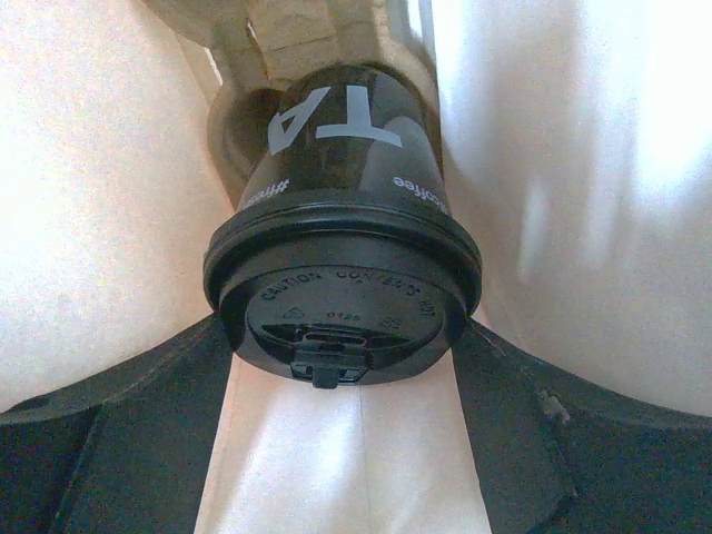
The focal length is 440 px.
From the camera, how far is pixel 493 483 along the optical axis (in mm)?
106

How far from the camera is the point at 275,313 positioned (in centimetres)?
12.5

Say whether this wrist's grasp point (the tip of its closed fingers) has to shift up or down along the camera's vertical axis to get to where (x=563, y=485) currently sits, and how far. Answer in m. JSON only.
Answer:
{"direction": "down", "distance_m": 0.018}

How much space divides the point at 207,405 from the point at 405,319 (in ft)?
0.198

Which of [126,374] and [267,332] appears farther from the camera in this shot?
[267,332]

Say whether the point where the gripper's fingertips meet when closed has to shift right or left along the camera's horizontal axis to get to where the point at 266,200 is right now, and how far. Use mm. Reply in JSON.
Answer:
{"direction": "left", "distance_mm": 20}

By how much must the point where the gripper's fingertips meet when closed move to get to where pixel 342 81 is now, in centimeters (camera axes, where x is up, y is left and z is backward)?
(8.9, 0.1, -1.3)

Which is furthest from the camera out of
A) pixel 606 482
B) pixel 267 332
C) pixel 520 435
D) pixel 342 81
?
pixel 342 81

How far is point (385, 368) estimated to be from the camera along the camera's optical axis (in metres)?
0.151

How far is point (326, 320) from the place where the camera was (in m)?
0.129

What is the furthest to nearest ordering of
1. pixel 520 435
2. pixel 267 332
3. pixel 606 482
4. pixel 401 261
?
pixel 267 332 → pixel 401 261 → pixel 520 435 → pixel 606 482

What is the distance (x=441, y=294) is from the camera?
0.117 metres

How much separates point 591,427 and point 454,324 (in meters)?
0.067

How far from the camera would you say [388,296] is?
118 millimetres

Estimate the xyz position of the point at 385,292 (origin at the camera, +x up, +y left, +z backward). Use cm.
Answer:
(-0.6, -1.0, -11.6)

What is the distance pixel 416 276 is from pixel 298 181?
0.043 metres

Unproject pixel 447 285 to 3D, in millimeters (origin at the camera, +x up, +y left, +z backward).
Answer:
(-4, -27, -117)

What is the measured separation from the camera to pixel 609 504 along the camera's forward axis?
0.206 ft

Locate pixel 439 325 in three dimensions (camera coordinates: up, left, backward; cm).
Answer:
(-1.6, -2.8, -13.1)

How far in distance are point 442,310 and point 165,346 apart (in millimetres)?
74

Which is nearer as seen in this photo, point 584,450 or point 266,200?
point 584,450

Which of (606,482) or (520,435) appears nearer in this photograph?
(606,482)

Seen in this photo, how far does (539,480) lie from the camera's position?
0.081 m

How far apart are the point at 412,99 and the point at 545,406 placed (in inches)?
5.45

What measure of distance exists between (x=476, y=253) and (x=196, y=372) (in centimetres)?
8.4

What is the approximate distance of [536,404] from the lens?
0.082 meters

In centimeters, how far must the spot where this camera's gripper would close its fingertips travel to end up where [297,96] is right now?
8.8
